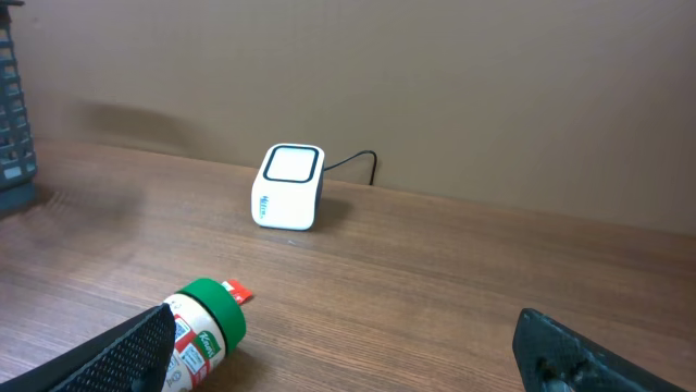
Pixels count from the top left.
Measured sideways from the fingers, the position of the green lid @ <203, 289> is 10.6 cm left.
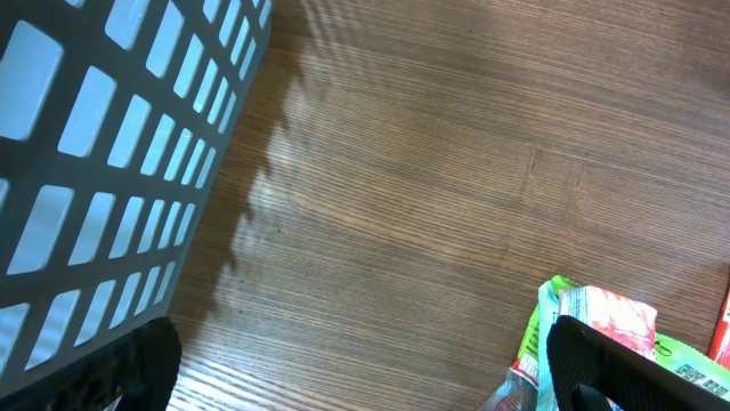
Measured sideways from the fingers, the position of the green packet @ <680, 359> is 21.6 cm right.
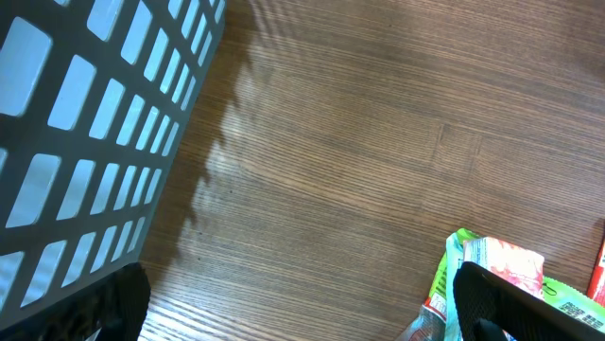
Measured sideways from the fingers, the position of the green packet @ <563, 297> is 21.6 cm right.
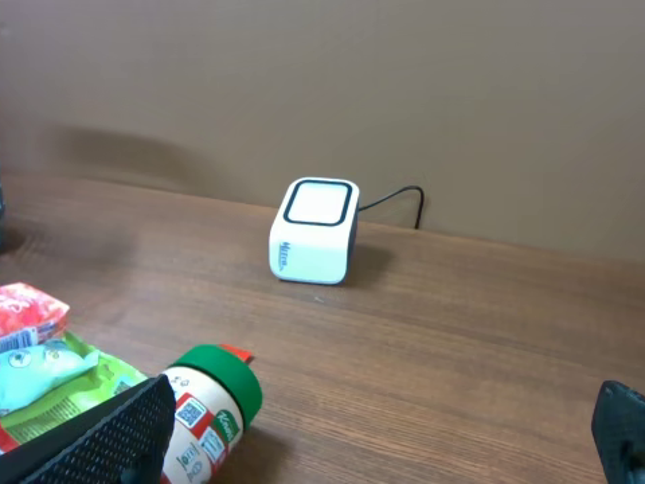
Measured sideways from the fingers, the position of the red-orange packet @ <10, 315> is 26.1 cm left.
